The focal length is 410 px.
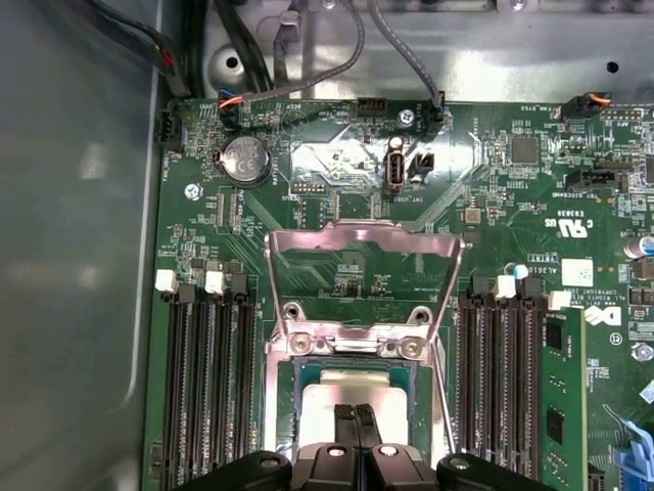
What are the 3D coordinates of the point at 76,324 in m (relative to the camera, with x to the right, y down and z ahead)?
(-0.083, 0.025, 0.134)

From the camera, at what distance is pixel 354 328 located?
0.551 ft

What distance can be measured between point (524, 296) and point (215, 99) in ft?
0.515

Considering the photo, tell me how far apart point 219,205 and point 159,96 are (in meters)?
0.056

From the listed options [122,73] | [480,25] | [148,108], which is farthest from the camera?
[480,25]

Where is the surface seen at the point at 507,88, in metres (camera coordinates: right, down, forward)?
(0.087, -0.078, 0.192)

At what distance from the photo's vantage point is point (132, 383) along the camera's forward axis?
168mm

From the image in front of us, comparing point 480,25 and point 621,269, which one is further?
point 480,25

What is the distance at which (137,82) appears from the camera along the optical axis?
166 mm

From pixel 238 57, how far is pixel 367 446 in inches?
7.19

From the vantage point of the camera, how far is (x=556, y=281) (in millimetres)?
171

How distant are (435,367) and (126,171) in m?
0.149

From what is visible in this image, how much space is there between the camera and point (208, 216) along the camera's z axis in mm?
180

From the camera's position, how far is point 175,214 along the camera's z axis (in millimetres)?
181

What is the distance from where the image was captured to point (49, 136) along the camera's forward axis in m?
0.119

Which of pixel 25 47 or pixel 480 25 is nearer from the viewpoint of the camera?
pixel 25 47

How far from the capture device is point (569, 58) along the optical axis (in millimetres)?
192

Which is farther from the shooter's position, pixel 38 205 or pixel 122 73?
pixel 122 73

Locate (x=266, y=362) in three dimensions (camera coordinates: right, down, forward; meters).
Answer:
(-0.025, 0.047, 0.172)

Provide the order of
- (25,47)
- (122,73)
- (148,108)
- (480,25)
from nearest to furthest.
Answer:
(25,47), (122,73), (148,108), (480,25)

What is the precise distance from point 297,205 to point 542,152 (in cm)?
10.9

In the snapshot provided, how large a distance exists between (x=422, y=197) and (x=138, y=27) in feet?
0.415

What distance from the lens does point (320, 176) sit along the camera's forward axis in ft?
0.588
